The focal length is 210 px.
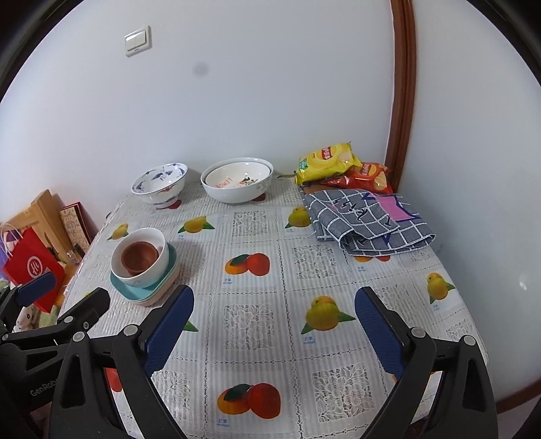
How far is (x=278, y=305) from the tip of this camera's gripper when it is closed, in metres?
0.207

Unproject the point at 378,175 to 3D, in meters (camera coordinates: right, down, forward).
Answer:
(0.276, -0.147, 0.496)

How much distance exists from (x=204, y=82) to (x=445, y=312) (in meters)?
0.794

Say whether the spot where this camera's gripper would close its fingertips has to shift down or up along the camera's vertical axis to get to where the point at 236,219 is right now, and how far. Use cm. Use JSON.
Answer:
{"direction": "up", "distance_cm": 6.2}

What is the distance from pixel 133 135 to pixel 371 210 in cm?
73.8

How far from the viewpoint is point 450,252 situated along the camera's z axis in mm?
431

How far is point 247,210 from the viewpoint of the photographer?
0.503 meters

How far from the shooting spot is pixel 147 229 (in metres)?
0.355

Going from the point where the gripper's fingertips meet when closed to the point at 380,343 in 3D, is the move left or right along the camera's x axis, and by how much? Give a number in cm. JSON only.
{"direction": "right", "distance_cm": 4.7}

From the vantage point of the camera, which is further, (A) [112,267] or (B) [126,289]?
(B) [126,289]

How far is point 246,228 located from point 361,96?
1.766ft

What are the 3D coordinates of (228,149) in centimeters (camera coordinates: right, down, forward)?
(-14.3, -25.2, 60.1)

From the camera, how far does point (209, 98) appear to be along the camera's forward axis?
49.4 centimetres

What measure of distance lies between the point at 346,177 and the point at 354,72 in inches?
13.66

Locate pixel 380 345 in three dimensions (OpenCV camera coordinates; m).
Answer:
(0.048, 0.052, 0.075)

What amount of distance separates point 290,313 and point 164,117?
627 millimetres

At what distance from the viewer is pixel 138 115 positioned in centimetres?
47.6

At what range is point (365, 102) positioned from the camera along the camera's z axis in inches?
20.82

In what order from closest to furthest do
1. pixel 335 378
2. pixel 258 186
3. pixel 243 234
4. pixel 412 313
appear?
pixel 335 378 < pixel 412 313 < pixel 243 234 < pixel 258 186

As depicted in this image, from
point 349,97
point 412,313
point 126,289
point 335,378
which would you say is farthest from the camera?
point 349,97

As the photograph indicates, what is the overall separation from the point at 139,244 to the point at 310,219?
1.196 ft

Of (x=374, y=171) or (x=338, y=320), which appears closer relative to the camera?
(x=338, y=320)

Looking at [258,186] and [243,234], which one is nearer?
[243,234]

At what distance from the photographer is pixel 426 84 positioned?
0.379m

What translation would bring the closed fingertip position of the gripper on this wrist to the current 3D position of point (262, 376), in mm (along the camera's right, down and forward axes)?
(-17, 161, 102)

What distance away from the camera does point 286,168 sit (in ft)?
2.170

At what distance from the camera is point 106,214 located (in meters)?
0.669
